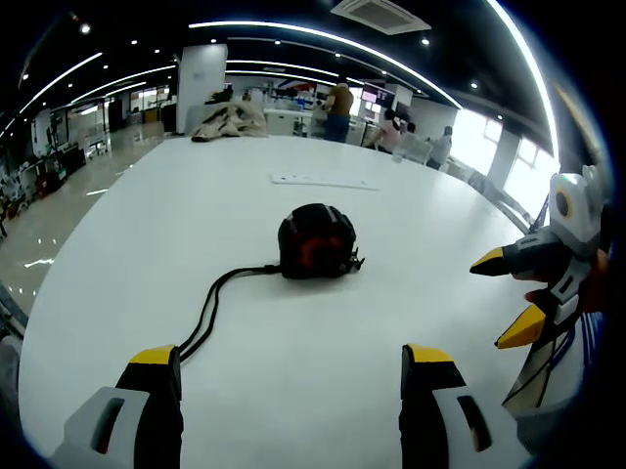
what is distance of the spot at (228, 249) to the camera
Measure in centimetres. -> Approx. 27.0 centimetres.
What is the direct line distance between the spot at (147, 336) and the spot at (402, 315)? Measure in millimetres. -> Approx. 294 millimetres.
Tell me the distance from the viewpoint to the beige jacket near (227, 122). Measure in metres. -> Approx. 0.837 metres.
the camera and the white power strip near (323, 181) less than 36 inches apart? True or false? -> True.
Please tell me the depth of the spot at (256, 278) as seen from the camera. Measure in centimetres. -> Approx. 24.1 centimetres.
